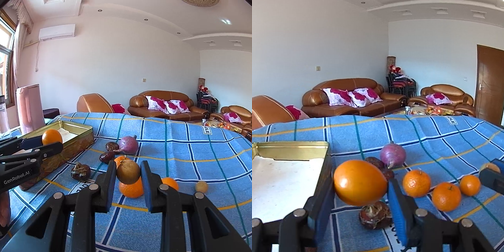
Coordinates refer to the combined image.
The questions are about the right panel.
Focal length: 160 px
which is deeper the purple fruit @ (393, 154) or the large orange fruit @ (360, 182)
purple fruit
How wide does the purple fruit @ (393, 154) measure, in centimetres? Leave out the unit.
5.1
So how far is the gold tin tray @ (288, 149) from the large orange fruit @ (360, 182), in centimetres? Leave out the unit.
26.4
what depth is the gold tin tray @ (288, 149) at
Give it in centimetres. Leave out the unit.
31.5
